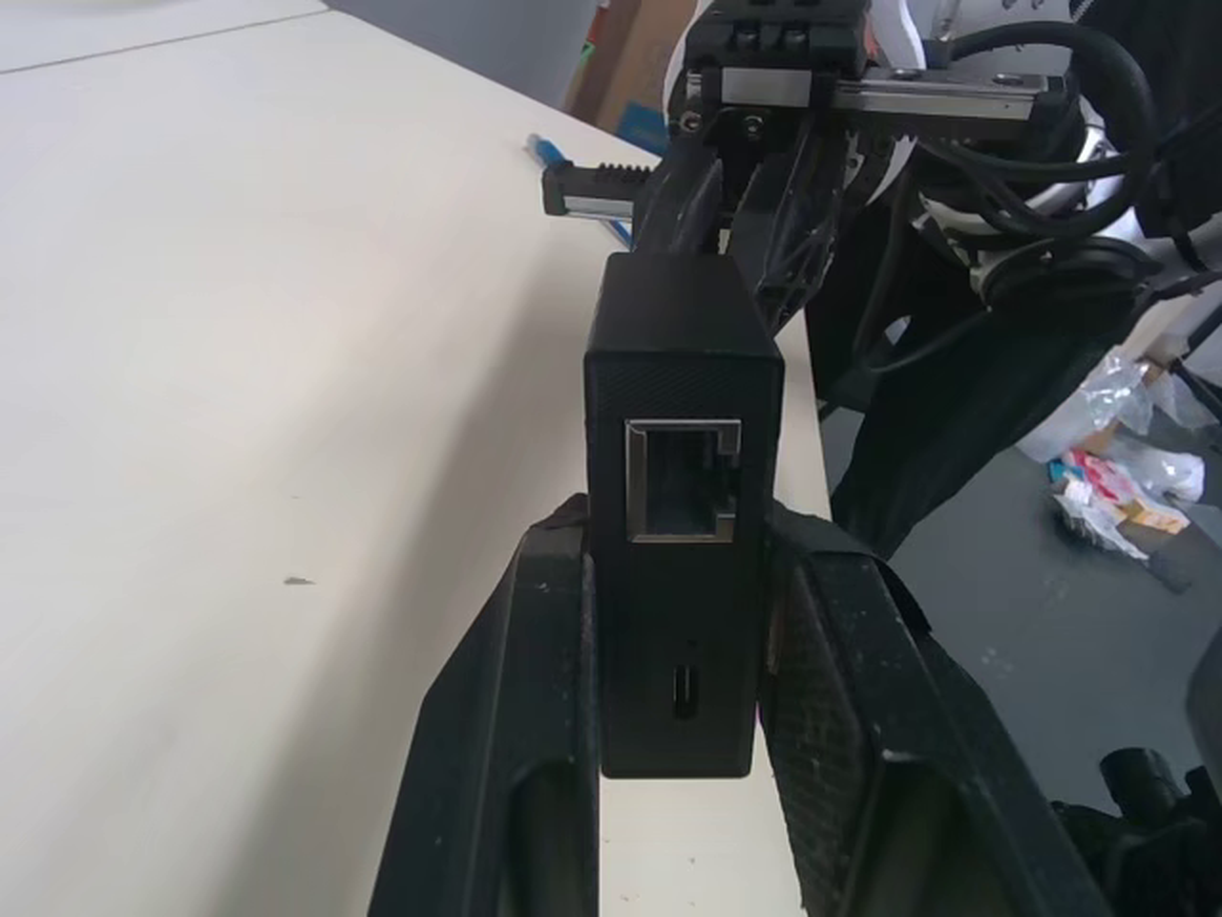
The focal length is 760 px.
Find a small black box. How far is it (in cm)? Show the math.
Position in the image: (682, 497)
Edges: (592, 514), (764, 514)
Size in pixels = 764 - 592 = 172 px
True size: about 1.8 cm
Depth = focal length * true size / size in pixels = 760 * 1.8 / 172 = 8.0 cm
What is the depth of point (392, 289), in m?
0.319
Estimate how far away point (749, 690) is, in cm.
8.6
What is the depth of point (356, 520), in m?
0.221
